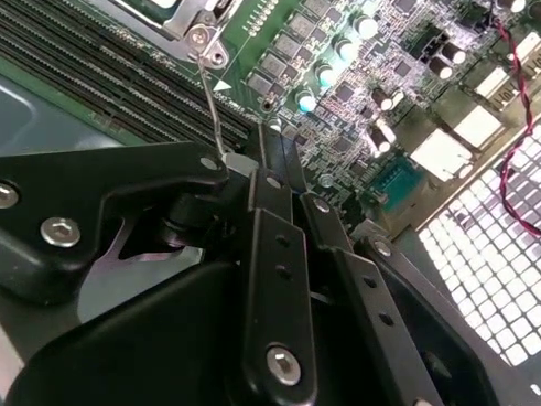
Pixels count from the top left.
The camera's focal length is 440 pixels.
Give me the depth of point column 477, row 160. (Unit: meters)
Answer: Roughly 0.198 m
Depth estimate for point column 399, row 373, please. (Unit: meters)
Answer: Roughly 0.076 m
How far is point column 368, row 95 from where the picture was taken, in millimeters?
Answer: Roughly 210 mm
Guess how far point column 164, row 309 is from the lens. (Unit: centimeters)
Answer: Roughly 7.4 cm
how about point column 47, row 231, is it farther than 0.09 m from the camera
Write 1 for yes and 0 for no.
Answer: 0
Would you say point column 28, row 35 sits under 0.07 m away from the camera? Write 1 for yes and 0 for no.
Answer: 0
